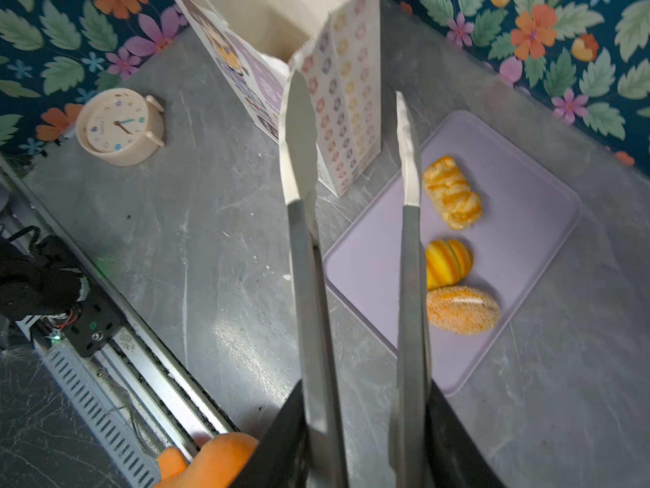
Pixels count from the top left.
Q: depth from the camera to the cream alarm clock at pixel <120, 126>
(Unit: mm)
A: About 527 mm
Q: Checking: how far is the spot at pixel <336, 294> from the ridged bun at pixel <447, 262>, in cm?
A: About 17.0 cm
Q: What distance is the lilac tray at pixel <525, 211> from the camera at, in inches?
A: About 16.1 in
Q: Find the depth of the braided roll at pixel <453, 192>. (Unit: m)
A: About 0.391 m
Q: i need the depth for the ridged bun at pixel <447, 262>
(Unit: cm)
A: About 36.9 cm
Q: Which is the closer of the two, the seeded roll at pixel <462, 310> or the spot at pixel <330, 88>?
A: The spot at pixel <330, 88>
